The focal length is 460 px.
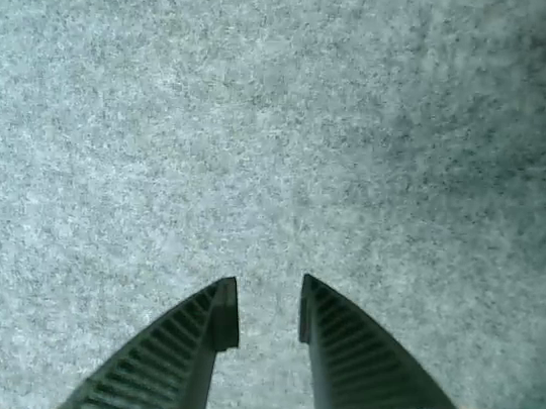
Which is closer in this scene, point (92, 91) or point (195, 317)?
point (195, 317)

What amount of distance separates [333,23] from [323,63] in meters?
0.016

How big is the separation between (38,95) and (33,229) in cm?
7.0

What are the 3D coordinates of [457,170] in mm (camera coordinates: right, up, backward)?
(75, 14, -189)

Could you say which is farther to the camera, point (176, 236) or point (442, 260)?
point (176, 236)

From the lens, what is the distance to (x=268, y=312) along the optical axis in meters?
0.215

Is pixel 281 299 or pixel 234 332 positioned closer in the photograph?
pixel 234 332

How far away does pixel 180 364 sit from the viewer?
0.315 ft

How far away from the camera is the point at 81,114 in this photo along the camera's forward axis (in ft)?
0.743

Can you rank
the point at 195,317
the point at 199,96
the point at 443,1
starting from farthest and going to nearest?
the point at 199,96 → the point at 443,1 → the point at 195,317

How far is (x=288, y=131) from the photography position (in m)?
0.203

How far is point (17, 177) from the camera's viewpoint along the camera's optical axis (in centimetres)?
24.0

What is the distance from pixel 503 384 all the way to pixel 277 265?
4.21 inches

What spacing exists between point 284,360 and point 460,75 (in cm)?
14.6

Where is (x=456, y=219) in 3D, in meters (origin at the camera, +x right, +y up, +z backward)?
(0.076, -0.006, -0.191)

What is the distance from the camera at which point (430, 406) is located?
0.266 ft

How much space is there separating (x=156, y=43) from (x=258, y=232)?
0.100 m

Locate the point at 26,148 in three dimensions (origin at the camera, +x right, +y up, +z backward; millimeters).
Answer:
(-128, 29, -236)

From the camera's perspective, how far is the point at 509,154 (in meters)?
0.184

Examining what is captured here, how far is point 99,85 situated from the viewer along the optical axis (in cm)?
22.2

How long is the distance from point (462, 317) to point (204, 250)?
0.388 ft

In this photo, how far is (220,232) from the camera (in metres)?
0.216

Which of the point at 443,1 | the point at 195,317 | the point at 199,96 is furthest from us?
the point at 199,96
